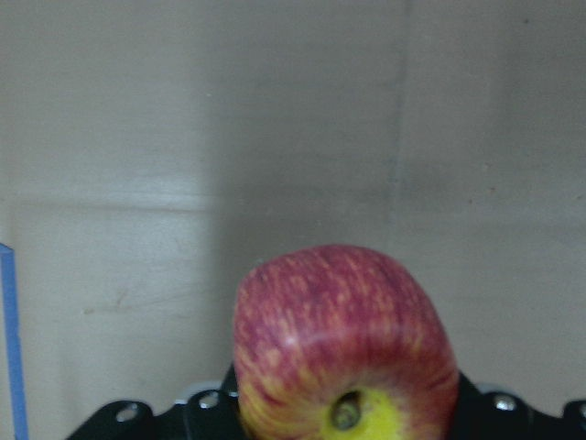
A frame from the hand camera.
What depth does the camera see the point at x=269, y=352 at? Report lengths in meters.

about 0.106 m

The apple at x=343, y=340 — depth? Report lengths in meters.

about 0.104 m

